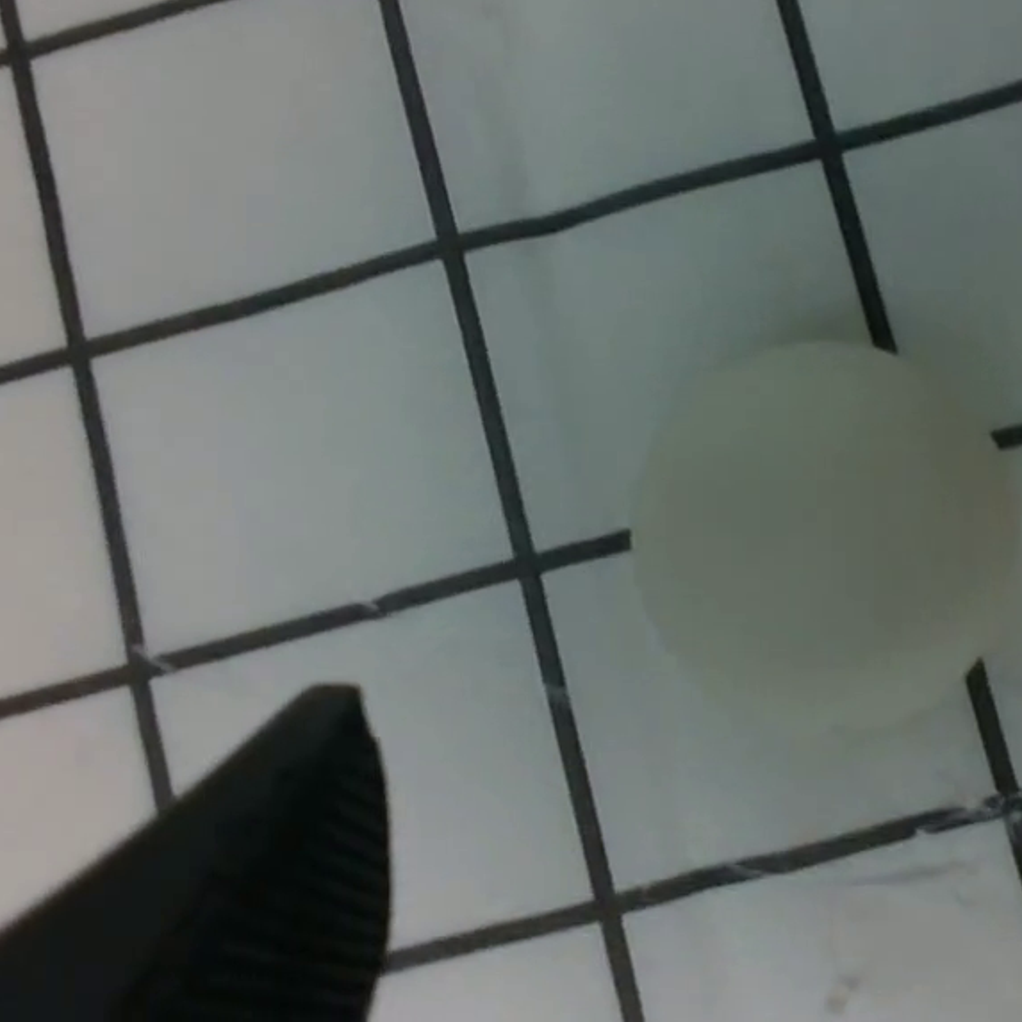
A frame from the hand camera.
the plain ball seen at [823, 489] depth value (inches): 6.8
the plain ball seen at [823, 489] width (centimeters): 4.1
